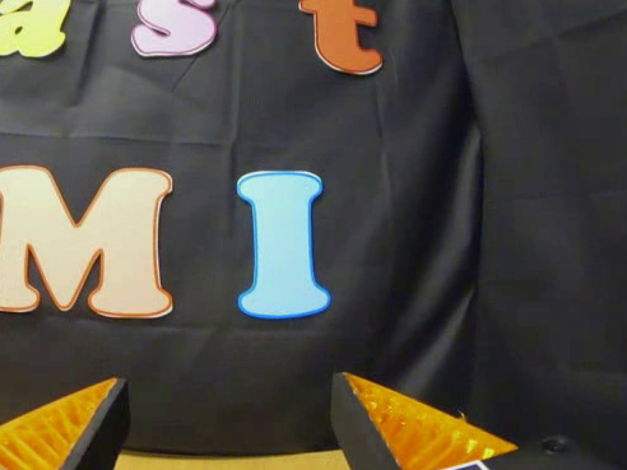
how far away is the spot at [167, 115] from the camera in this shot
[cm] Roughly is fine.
72cm
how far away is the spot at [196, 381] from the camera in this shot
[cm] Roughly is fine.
69cm
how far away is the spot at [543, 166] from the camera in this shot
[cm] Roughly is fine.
76cm
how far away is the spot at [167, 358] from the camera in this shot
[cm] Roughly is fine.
68cm
